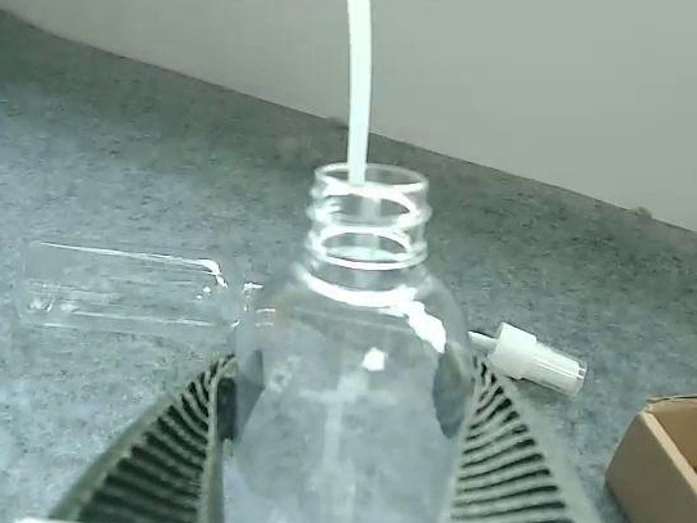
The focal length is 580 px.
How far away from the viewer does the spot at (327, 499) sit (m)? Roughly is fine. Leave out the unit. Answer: 0.10
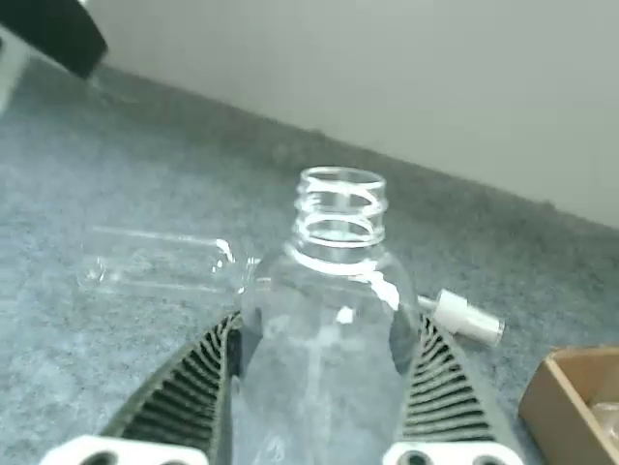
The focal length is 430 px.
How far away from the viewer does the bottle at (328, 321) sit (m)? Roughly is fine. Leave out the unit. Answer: 0.09
